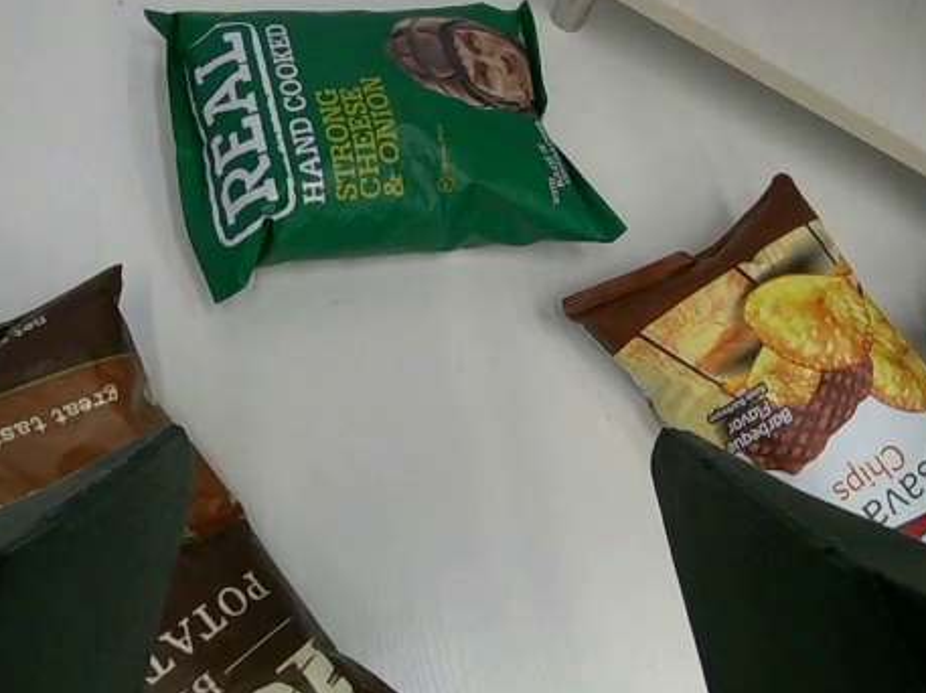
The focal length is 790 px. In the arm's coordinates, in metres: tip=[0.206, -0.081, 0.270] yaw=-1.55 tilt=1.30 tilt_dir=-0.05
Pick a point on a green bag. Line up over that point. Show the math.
Green bag: pixel (339, 132)
Where the gripper would land: (305, 604)
Offset right in the image: about -0.005 m, after correcting for the viewing angle (in raw pixels, the point is right of the landing spot)
Offset up in the image: about 0.228 m
Image right, in the arm's axes = (cos(yaw), sin(yaw)) = (cos(-1.55), sin(-1.55)) = (0.021, -1.000)
Image up, in the arm's axes = (-sin(yaw), cos(yaw)) = (1.000, 0.021)
Move = offset right * image right + offset up * image up = -0.005 * (0.021, -1.000) + 0.228 * (1.000, 0.021) = (0.228, 0.010) m
Goal = tip + move = (0.206, -0.081) + (0.228, 0.010) = (0.434, -0.071) m
Length of the move = sqrt(0.228^2 + 0.010^2) = 0.228 m
Lined up before moving (within 0.02 m)? 0.228 >= 0.02, so no
